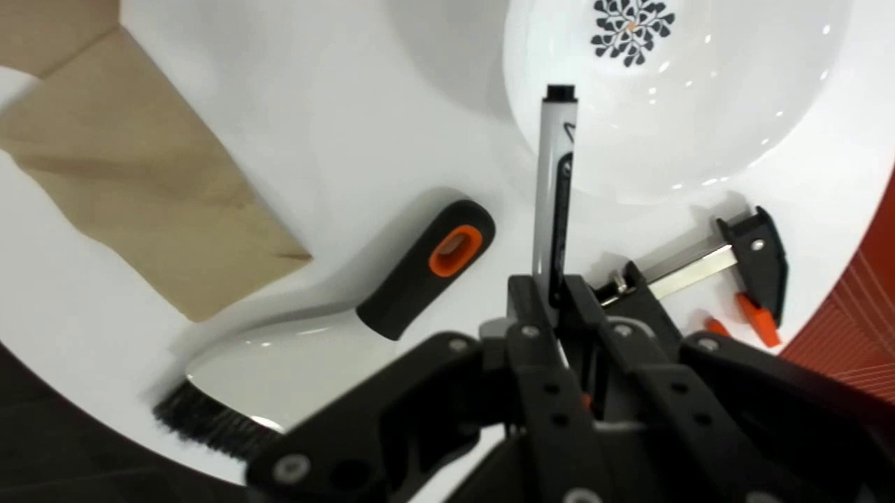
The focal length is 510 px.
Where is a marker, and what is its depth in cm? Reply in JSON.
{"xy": [554, 174], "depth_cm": 15.5}
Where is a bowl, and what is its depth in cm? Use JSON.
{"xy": [699, 118], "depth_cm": 28.6}
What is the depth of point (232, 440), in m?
0.404
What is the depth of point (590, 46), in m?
0.277
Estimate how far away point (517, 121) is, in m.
0.281
